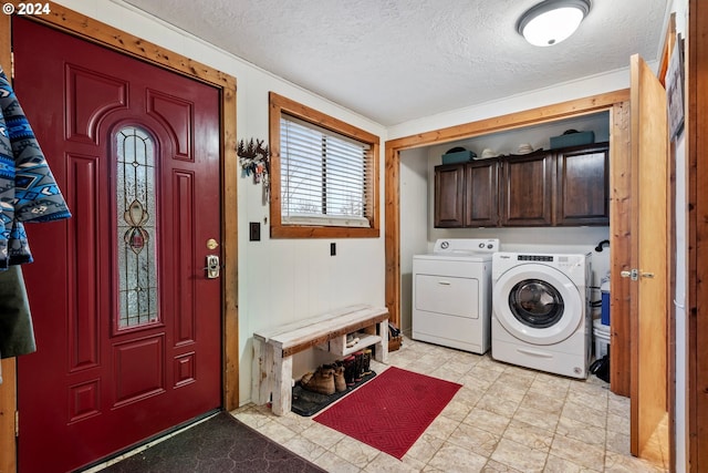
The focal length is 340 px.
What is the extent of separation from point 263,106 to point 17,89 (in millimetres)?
1272

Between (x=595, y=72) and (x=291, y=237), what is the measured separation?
8.32 feet

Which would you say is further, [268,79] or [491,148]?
[491,148]

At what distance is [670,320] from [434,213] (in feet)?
8.23

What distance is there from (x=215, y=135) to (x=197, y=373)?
57.3 inches

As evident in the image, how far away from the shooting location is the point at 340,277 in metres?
3.01

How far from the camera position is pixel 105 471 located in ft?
5.23

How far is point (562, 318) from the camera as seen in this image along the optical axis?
2.67m

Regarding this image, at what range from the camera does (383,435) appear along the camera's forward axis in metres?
1.91

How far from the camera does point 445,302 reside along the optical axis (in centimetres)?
329

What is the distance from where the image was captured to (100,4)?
161cm

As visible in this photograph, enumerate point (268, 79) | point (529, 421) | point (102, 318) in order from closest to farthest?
point (102, 318) < point (529, 421) < point (268, 79)

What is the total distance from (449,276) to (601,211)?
1.37 m

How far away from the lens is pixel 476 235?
153 inches

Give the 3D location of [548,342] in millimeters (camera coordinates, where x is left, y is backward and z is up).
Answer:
(-1560, -2695, -853)

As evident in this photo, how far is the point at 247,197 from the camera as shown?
2250 mm

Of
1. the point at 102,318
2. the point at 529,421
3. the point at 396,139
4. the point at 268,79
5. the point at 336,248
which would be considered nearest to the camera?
the point at 102,318

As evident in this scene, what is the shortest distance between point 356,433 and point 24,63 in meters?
2.40

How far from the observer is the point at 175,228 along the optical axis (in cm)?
190

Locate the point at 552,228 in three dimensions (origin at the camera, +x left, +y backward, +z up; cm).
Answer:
(-202, -341, 8)

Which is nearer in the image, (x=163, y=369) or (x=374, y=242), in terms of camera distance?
(x=163, y=369)

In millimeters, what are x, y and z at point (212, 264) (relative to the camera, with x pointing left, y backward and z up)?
(866, -2061, -170)

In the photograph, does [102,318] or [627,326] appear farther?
[627,326]
